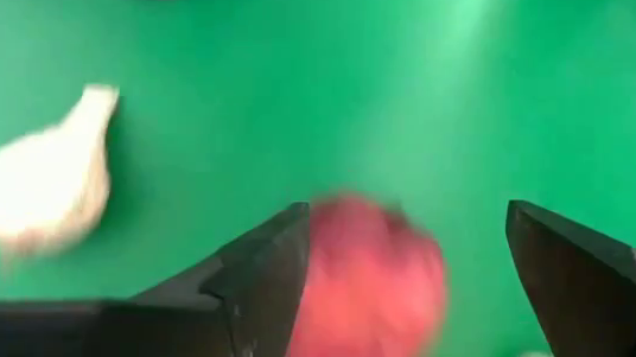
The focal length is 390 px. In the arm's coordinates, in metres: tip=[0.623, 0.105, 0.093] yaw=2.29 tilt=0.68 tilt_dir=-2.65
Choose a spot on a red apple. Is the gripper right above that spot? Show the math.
Red apple: pixel (367, 293)
Spot straight below the gripper: (385, 231)
Gap right in the image ≈ -0.006 m
Gap up in the image ≈ -0.020 m
Image right, in the arm's axes = (cos(yaw), sin(yaw)) = (cos(2.29), sin(2.29)) = (-0.659, 0.752)
Image up, in the arm's axes = (-sin(yaw), cos(yaw)) = (-0.752, -0.659)
Move = gap right × image right + gap up × image up = -0.006 × (-0.659, 0.752) + (-0.020) × (-0.752, -0.659) = (0.019, 0.009) m
Goal = tip + move = (0.623, 0.105) + (0.019, 0.009) = (0.642, 0.114) m
Distance to move = √(0.019² + 0.009²) = 0.021 m
Lined up (within 0.02 m)? 0.021 ≥ 0.02, so no
